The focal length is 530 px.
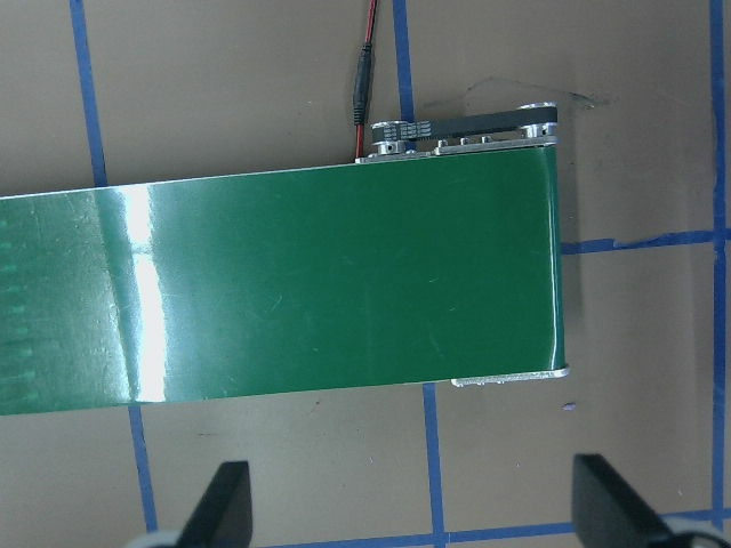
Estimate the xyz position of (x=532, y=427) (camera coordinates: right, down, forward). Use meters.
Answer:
(0.133, 0.131, 0.439)

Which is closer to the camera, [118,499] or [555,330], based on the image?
[555,330]

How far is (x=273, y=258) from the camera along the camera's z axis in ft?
1.184

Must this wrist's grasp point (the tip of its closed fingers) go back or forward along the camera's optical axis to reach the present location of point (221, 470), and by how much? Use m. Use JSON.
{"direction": "back", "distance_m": 0.023}

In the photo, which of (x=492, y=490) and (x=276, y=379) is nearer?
(x=276, y=379)

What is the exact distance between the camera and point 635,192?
413 millimetres

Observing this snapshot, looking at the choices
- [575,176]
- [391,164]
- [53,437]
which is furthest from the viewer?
[53,437]

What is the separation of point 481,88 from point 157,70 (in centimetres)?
24.8

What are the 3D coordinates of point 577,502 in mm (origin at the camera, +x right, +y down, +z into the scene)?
(56, 63, 143)

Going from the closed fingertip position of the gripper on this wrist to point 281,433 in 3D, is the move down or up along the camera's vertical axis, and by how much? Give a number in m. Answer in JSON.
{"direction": "down", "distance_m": 0.076}

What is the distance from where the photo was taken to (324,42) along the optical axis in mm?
399

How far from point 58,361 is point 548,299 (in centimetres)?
34.3

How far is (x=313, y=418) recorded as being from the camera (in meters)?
0.438

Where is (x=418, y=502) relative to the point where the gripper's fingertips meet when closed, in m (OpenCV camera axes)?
(0.028, 0.137, 0.288)

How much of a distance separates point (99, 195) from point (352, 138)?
0.184 meters

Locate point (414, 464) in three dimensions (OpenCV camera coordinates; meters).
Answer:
(0.035, 0.163, 0.443)

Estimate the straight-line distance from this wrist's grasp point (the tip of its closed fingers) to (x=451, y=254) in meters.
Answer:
0.214

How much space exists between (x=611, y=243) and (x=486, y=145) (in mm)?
150

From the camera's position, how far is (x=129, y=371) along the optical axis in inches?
14.57

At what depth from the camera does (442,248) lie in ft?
1.171

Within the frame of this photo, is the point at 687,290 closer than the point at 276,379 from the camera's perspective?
No

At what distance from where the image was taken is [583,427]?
439mm

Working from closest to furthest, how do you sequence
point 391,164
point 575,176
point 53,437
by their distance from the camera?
point 391,164, point 575,176, point 53,437

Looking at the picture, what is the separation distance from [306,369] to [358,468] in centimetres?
12.9

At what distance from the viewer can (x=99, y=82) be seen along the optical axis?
40.4 centimetres

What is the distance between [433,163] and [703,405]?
310 millimetres

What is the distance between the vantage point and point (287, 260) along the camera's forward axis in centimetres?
36.1
